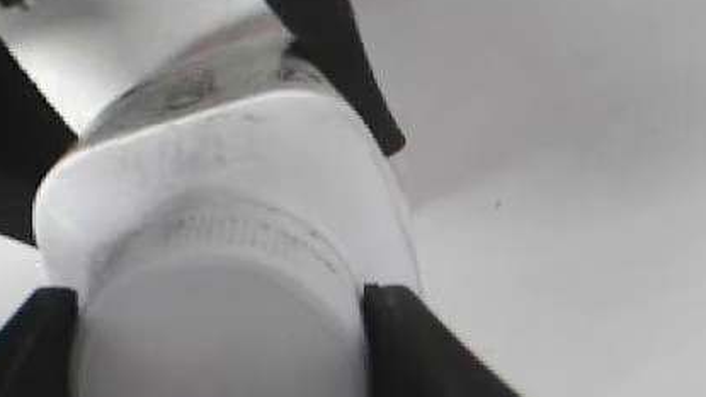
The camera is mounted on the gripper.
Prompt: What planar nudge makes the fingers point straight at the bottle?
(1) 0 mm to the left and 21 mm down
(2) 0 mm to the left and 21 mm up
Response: (2) 0 mm to the left and 21 mm up

